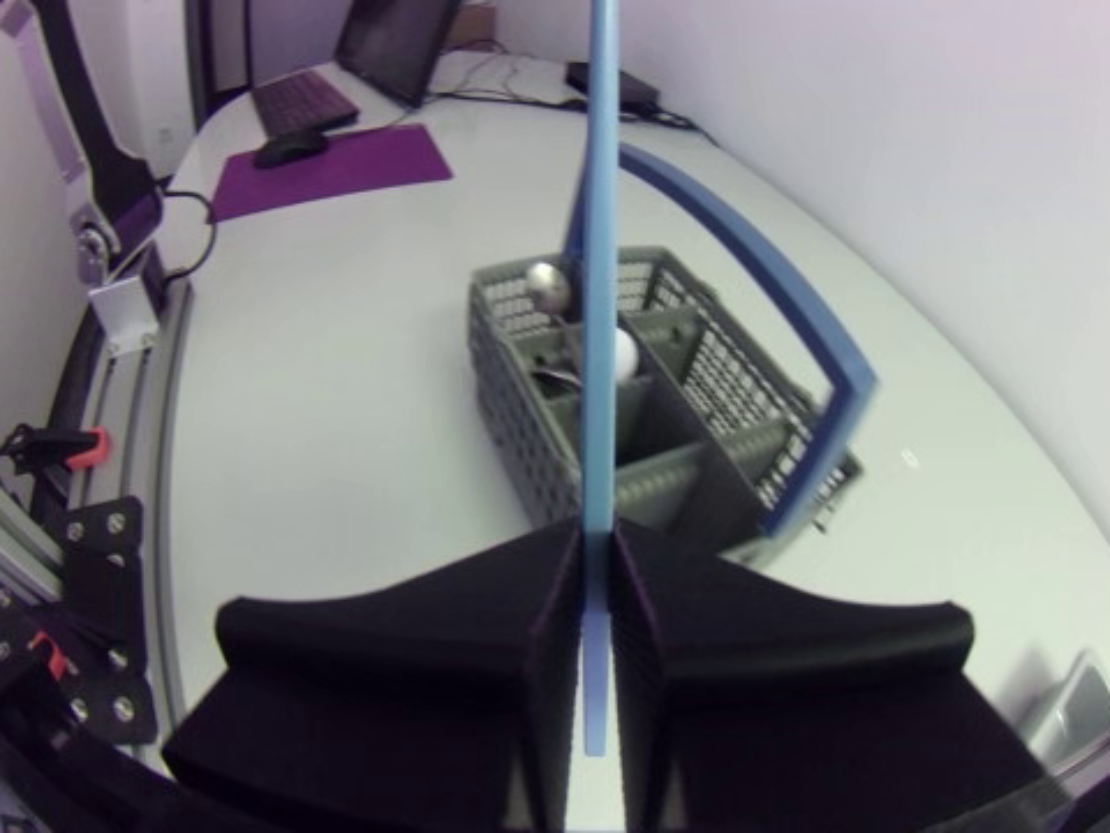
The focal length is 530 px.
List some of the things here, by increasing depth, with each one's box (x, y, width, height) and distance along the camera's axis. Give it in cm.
gray cutlery basket: [467, 248, 393, 317], 26.5 cm
black computer mouse: [254, 130, 74, 39], 63.7 cm
purple mouse pad: [213, 125, 240, 97], 68.4 cm
brown cardboard box: [444, 5, 53, 44], 175.9 cm

